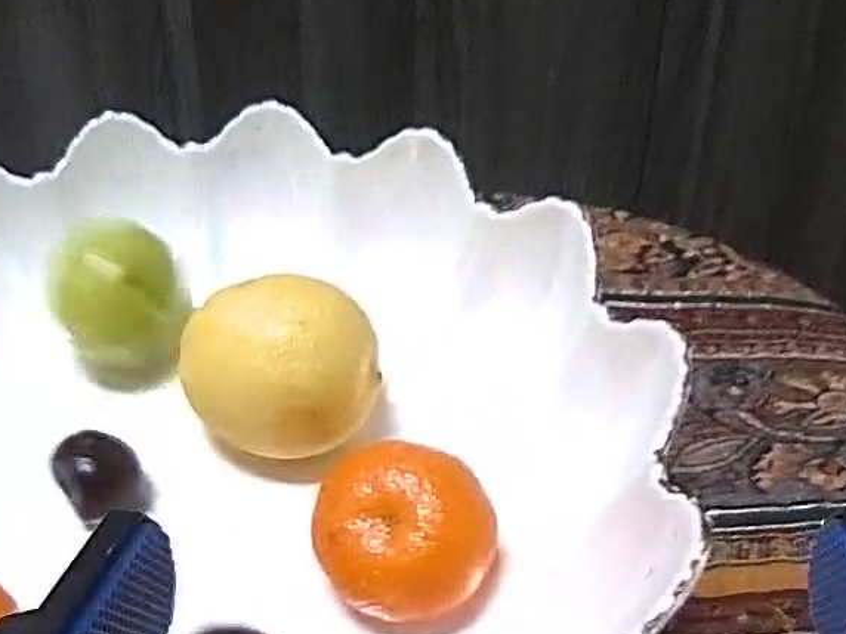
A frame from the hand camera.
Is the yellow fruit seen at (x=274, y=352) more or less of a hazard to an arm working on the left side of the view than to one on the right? more
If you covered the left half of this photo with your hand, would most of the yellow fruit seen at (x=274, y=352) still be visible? no
